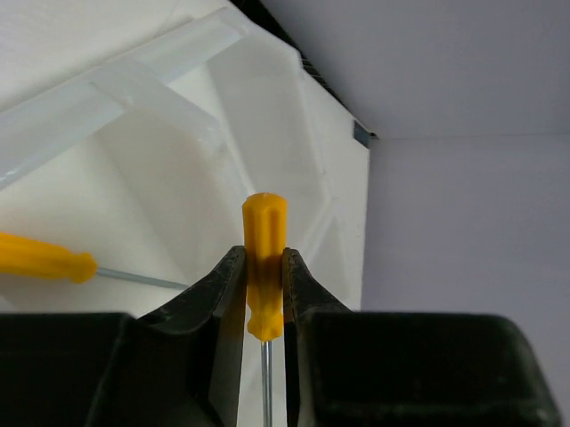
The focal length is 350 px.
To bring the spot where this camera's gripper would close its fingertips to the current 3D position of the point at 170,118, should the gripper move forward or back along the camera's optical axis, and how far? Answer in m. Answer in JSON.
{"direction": "forward", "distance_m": 0.023}

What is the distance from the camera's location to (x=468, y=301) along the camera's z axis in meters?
0.688

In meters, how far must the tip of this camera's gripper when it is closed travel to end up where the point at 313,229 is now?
0.152

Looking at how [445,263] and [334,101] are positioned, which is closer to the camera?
[334,101]

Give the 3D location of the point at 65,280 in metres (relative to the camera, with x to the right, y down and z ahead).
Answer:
(-0.119, 0.036, 0.193)

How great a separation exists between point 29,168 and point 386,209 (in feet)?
2.338

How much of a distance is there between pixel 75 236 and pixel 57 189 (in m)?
0.028

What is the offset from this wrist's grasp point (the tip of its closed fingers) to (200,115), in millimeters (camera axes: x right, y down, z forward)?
(-35, -69, 30)

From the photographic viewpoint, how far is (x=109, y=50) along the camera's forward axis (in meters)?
0.212

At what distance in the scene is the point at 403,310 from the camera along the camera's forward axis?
748 mm

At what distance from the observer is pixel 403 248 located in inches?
29.50

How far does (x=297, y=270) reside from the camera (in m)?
0.113

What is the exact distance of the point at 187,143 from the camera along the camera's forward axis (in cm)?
17.7

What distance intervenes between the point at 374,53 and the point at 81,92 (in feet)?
1.247

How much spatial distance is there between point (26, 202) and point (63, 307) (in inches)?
2.42

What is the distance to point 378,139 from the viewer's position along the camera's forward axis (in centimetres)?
77.5

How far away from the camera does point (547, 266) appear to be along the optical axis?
62.8 cm

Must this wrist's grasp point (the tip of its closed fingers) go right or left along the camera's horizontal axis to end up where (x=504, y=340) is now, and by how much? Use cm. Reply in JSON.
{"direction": "right", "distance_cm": 2.7}

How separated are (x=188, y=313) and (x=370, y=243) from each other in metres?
0.740

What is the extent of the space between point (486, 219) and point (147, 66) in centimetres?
68.7

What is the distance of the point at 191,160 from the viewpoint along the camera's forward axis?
18.4 cm

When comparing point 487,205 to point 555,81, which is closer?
point 555,81

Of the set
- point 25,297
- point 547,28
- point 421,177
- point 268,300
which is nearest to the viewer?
point 268,300

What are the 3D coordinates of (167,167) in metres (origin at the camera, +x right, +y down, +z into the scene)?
(-0.062, -0.028, 0.196)

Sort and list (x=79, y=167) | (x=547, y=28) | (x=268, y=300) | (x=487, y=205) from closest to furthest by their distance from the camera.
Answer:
(x=268, y=300)
(x=79, y=167)
(x=547, y=28)
(x=487, y=205)

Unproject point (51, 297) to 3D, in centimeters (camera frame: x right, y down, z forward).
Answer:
(-12.3, 4.4, 18.7)
